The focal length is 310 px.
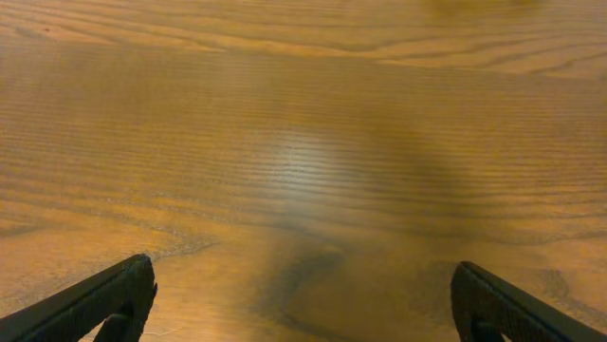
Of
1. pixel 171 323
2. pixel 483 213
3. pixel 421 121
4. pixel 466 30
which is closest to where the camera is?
pixel 171 323

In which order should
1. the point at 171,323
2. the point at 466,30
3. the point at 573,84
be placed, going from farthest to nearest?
the point at 466,30 → the point at 573,84 → the point at 171,323

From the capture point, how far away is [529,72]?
0.279 m

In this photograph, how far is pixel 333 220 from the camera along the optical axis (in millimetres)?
201

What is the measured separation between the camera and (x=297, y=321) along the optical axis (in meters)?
0.170

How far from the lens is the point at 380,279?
7.18 inches

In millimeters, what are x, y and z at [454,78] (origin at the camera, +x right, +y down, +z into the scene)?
(138, -81, 273)

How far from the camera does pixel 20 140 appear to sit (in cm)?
22.8

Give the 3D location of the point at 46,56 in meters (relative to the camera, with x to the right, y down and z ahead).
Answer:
(-0.229, -0.102, 0.275)

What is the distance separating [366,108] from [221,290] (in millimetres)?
172

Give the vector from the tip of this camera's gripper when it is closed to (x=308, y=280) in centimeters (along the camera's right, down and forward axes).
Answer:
(0.5, 3.1, 8.7)

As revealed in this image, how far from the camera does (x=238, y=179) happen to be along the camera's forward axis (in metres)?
0.215

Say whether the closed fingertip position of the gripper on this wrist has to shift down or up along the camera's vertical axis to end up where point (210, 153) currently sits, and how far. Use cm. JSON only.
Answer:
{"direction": "up", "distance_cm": 4.7}

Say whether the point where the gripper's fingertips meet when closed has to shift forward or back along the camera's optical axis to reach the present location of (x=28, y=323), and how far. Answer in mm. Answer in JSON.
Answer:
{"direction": "back", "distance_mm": 38}

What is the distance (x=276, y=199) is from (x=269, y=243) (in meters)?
0.031

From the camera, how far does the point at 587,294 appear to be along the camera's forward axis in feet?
0.594

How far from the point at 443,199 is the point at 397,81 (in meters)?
0.114

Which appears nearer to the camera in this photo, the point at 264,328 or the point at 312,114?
the point at 264,328

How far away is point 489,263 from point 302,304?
4.68 inches

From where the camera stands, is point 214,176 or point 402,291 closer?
point 402,291

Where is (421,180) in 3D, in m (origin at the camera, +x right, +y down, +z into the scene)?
(0.086, 0.008, 0.218)

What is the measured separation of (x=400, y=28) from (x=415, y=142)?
0.142m

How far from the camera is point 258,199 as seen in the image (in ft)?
0.679

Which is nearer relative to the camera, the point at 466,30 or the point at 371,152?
the point at 371,152

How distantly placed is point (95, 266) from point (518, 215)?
27.2 cm

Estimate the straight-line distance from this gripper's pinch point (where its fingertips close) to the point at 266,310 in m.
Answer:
0.091

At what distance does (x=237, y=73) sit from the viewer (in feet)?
0.882
